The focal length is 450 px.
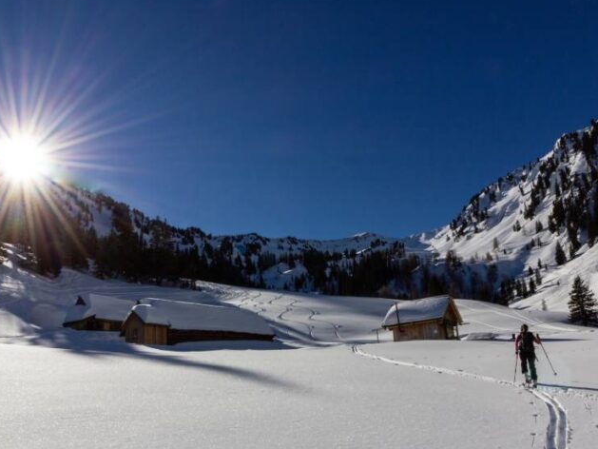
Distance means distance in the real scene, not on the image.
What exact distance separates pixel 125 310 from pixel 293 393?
5288 centimetres

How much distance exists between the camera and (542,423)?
276 inches

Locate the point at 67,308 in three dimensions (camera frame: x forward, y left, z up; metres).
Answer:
(61.40, 29.59, -11.11)

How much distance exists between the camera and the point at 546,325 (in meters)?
60.6

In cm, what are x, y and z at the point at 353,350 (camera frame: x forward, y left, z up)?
(3088, -391, -896)

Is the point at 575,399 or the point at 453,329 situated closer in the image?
the point at 575,399

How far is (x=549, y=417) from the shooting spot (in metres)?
7.52

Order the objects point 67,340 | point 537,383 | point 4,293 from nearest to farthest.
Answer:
point 537,383, point 67,340, point 4,293

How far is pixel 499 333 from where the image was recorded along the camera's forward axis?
174 ft

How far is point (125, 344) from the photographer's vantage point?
34.2m

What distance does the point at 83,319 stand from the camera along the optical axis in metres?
55.0

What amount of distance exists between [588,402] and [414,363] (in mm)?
10567

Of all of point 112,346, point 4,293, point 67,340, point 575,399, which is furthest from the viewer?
point 4,293

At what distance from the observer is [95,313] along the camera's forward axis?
5469 cm

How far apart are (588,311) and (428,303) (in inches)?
1320

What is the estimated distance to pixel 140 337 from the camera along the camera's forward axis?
4446 centimetres

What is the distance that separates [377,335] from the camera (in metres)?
56.4

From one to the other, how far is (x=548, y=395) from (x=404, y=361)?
449 inches

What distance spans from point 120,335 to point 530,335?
149 feet

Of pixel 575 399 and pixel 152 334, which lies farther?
pixel 152 334

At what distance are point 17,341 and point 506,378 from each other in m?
38.3

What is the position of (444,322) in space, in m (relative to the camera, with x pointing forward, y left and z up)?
(46.31, -15.88, -10.70)
